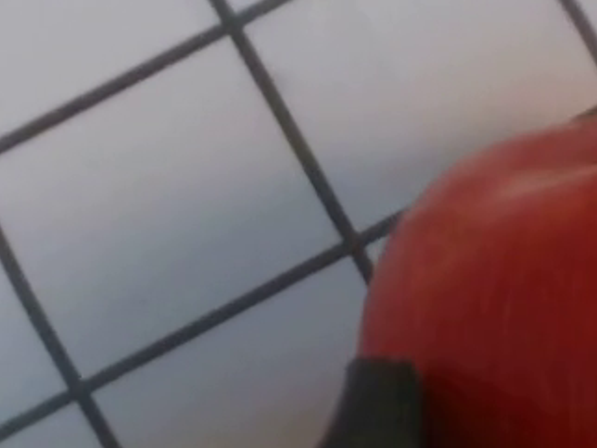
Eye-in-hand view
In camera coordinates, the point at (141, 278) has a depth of 0.171 m.
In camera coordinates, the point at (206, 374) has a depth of 0.171 m.
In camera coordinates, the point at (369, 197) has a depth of 0.170 m.
